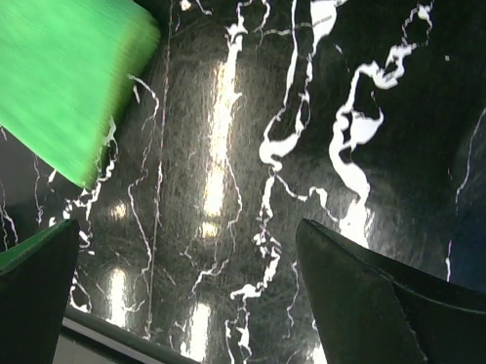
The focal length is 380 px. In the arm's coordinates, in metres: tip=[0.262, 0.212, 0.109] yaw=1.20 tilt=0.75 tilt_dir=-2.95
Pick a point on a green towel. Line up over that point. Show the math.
Green towel: pixel (6, 20)
Spot straight below the gripper: (261, 173)
Gap right in the image ~ -0.173 m
Gap up in the image ~ 0.096 m
Image right, in the arm's axes = (cos(yaw), sin(yaw)) = (cos(1.20), sin(1.20)) = (0.362, 0.932)
Image up, in the arm's axes = (-sin(yaw), cos(yaw)) = (-0.932, 0.362)
Move = gap right * image right + gap up * image up = -0.173 * (0.362, 0.932) + 0.096 * (-0.932, 0.362) = (-0.152, -0.126) m
Target = tip + move = (0.262, 0.212) + (-0.152, -0.126) = (0.110, 0.086) m
Distance to move = sqrt((-0.152)**2 + (-0.126)**2) = 0.197 m
Already lined up (within 0.02 m)? 0.197 >= 0.02, so no
